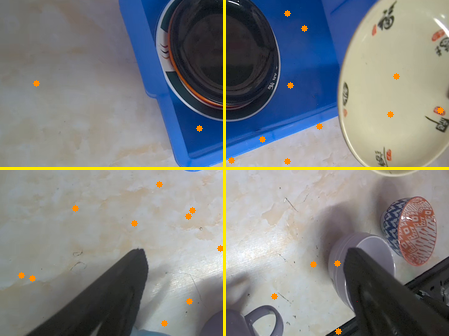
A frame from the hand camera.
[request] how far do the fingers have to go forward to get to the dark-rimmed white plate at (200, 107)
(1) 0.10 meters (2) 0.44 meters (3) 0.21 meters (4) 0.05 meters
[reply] 3
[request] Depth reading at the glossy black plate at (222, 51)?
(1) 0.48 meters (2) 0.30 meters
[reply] 2
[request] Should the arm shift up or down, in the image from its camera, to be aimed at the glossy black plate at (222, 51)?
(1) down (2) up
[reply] 2
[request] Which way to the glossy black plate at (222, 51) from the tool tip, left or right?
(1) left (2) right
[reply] 1
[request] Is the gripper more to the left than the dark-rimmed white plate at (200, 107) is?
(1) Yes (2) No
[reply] 2
